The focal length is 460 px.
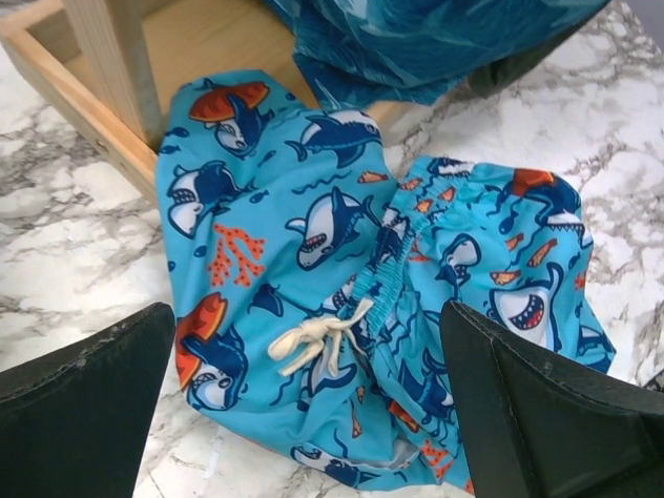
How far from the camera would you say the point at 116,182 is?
1.161 feet

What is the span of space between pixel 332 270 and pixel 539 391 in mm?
268

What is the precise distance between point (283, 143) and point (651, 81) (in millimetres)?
492

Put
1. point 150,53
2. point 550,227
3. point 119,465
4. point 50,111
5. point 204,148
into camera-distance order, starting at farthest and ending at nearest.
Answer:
point 150,53 → point 50,111 → point 204,148 → point 550,227 → point 119,465

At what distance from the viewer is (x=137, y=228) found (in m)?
0.346

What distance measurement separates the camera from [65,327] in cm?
31.3

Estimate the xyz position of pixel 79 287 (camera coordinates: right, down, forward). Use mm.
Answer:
(-182, 27, 324)

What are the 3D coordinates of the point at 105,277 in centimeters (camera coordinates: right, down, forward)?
(-16.5, 2.1, 33.0)

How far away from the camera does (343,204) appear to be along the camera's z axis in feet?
1.104

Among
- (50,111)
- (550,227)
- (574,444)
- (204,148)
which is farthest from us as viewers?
(50,111)

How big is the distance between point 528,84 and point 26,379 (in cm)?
53.7

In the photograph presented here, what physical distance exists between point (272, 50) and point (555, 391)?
0.412m

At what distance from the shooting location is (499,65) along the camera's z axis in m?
0.418

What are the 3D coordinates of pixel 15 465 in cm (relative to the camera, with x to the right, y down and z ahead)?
(-5.1, 3.5, 7.2)

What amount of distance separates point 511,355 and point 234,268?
0.743 feet

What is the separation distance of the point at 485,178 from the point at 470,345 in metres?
0.229

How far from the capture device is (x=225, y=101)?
0.366 m

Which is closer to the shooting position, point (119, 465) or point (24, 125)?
point (119, 465)

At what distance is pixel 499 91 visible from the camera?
0.450 metres

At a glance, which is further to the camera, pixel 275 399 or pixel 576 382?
pixel 275 399

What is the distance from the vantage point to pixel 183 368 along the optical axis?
277 mm

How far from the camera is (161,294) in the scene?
335 mm

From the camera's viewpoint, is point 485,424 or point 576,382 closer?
point 576,382
